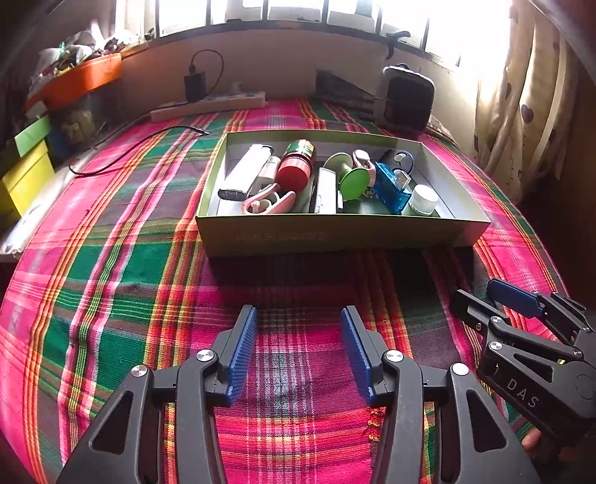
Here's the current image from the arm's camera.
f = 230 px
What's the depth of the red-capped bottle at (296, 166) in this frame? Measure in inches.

Approximately 7 in.

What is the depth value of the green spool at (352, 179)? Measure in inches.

Close to 7 in.

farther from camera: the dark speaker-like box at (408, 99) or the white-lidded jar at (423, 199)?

the dark speaker-like box

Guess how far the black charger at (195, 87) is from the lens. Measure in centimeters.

Close to 36 cm.

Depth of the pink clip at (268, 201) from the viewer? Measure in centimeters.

The camera is 17 cm from the pink clip at (268, 201).

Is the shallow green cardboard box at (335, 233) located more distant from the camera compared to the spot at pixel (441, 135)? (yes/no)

No.

